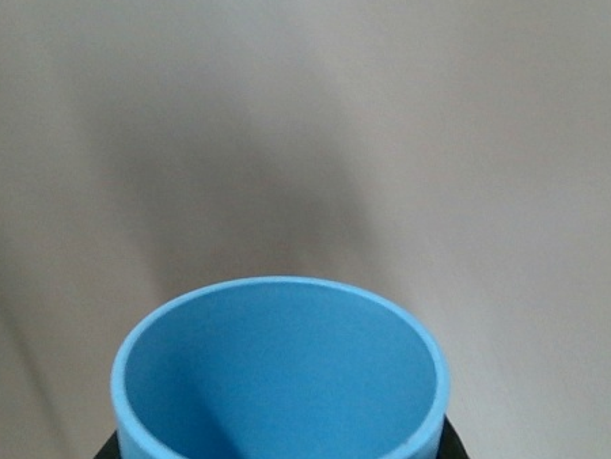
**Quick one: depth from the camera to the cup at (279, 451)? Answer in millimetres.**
162 millimetres

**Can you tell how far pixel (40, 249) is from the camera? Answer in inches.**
10.1 inches

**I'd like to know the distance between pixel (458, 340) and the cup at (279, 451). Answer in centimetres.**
11.7 centimetres

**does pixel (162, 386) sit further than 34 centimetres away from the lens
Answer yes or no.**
no

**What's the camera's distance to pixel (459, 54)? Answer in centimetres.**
24.7 centimetres

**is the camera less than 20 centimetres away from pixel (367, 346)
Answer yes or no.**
yes

